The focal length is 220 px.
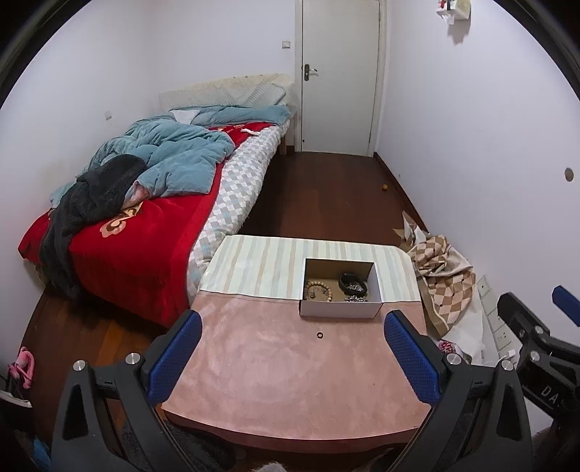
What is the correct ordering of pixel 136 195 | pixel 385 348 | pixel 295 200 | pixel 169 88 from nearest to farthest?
pixel 385 348
pixel 136 195
pixel 295 200
pixel 169 88

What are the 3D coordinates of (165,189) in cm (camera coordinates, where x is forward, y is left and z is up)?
(79.5, 52.7, 23.7)

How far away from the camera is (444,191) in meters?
1.08

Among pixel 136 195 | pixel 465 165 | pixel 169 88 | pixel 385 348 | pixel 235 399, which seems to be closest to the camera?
pixel 235 399

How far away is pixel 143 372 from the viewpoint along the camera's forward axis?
60 mm

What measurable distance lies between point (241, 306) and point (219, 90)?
231.6 centimetres

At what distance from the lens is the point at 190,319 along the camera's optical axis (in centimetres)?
10.0

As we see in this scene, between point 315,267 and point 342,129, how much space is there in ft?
7.29

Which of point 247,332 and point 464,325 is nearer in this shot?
point 247,332

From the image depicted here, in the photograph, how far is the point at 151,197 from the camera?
0.79 meters

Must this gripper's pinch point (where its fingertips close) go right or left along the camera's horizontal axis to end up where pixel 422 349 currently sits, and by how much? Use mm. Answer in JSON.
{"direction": "right", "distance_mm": 55}

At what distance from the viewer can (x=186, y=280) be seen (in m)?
0.57

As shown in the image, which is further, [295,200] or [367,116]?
[367,116]

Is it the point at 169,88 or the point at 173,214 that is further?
the point at 169,88

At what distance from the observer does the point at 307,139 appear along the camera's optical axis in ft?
7.69

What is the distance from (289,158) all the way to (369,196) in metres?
1.03

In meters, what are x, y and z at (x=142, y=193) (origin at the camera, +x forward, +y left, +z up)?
(0.758, 0.623, 0.221)

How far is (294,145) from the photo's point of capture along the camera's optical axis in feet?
7.90

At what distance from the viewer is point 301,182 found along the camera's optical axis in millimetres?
1878

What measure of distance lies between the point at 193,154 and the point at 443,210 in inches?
54.81

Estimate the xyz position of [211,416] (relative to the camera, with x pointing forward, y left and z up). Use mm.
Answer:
(317, 155, -328)

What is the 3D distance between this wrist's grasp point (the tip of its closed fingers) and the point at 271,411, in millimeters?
349

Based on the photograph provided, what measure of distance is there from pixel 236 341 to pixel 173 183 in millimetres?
668

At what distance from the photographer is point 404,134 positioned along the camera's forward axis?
154.2 cm

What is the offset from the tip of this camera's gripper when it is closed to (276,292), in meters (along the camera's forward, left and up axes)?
(0.415, 0.039, -0.081)

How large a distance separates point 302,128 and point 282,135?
720mm

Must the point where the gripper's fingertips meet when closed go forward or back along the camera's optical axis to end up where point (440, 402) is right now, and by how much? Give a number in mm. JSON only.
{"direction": "back", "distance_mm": 84}
